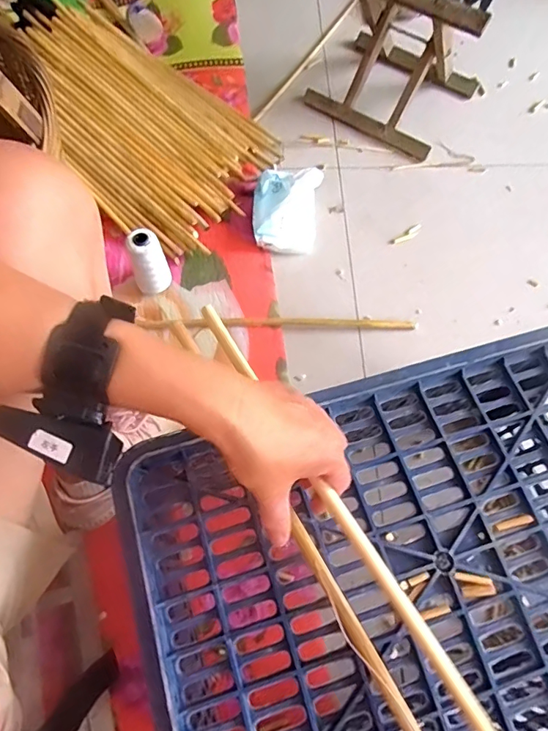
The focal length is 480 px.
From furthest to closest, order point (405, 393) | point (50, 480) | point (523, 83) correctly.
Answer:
point (523, 83) → point (50, 480) → point (405, 393)

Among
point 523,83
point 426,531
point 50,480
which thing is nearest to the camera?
point 426,531

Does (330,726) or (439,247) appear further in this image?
(439,247)

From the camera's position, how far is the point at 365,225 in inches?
33.90

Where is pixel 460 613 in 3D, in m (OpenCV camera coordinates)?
(0.144, 0.191, 0.369)

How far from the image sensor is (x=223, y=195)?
32.60 inches

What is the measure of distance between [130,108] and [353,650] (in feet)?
2.89

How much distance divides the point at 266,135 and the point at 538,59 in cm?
64.8

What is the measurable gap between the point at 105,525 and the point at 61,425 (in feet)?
1.38

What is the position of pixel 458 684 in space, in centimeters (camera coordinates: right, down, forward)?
(13.5, 23.4, 35.2)

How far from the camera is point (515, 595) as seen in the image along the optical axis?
375 millimetres

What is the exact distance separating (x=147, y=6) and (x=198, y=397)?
3.607ft

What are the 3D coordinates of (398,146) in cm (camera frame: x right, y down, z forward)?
(24.1, -42.2, 92.3)

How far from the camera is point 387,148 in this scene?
928 millimetres

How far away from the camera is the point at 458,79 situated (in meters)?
0.98

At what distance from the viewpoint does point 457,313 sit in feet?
2.64

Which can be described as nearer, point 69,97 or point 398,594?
point 398,594

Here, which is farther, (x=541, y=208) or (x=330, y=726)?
(x=541, y=208)

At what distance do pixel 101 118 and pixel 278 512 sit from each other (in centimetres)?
78.0

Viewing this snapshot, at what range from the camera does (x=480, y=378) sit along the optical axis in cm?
46.4

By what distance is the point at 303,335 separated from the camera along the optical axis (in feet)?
2.51

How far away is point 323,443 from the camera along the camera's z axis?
316 mm

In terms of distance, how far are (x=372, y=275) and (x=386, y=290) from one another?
0.04 metres
